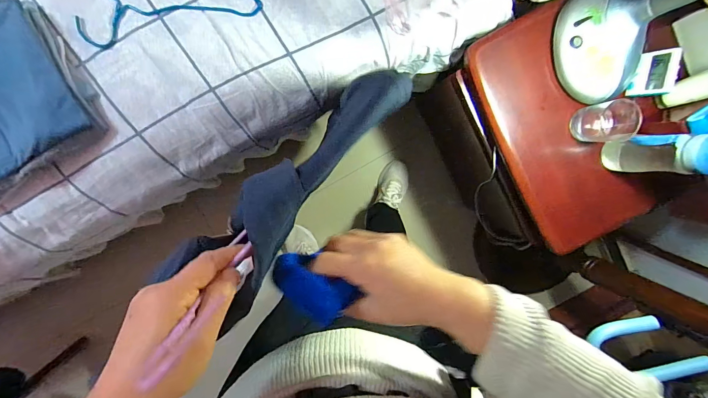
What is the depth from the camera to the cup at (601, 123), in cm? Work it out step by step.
Opposite edges: (569, 130), (642, 115)
Actual size parallel to the image plane ≈ 13.9 cm
Size in the image = √((642 - 569)² + (130 - 115)²) = 75 px
Focal length ≈ 340 px
Depth = focal length × actual size / size in the image = 340 × 13.9 / 75 = 63.0 cm
